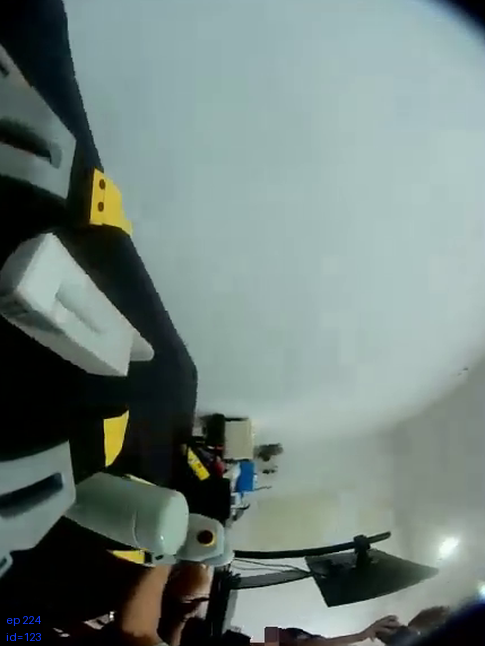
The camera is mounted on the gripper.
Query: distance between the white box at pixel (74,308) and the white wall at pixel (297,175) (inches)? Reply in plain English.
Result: The direct distance between the white box at pixel (74,308) and the white wall at pixel (297,175) works out to 14.0 in.
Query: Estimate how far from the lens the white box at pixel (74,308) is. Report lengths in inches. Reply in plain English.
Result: The distance from the camera to the white box at pixel (74,308) is 7.0 in.
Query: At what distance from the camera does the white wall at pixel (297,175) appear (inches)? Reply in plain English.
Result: Along the camera's viewing axis, the white wall at pixel (297,175) is 12.6 in out.
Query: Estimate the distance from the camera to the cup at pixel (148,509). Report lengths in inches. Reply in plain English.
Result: The distance from the camera to the cup at pixel (148,509) is 4.5 in.
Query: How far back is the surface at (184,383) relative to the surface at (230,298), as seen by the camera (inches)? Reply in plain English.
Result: Relative to the surface at (230,298), the surface at (184,383) is further back by 4.2 in.
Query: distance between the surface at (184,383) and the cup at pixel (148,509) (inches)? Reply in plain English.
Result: The surface at (184,383) and the cup at pixel (148,509) sit about 21.4 in from each other.
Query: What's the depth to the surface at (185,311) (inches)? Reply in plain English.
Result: Along the camera's viewing axis, the surface at (185,311) is 22.5 in out.
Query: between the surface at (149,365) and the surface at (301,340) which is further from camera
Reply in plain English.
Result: Seen from the camera, of the surface at (149,365) and the surface at (301,340) the further one is the surface at (301,340).
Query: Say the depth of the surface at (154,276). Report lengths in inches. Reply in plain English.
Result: Looking through the camera, the surface at (154,276) is about 18.9 in away.
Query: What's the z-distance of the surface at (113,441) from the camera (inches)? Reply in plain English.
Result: The z-distance from the camera to the surface at (113,441) is 3.2 in.
